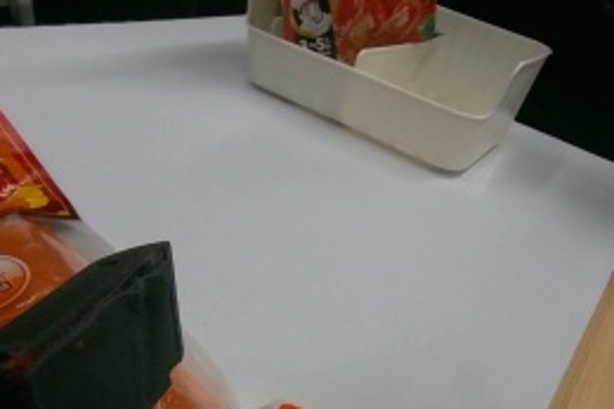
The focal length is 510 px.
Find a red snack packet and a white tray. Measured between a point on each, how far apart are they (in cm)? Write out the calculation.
Red snack packet: pixel (355, 5), depth: about 39.9 cm
White tray: pixel (426, 107), depth: about 36.9 cm
Difference across the image: about 10.2 cm
Depth difference = 39.9 - 36.9 = 3.0 cm
Straight-line distance = sqrt(difference across the image^2 + depth difference^2) = sqrt(10.2^2 + 3.0^2) = 10.6 cm
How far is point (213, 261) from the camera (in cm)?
25.3
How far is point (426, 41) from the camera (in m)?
0.467
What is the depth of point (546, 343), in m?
0.266
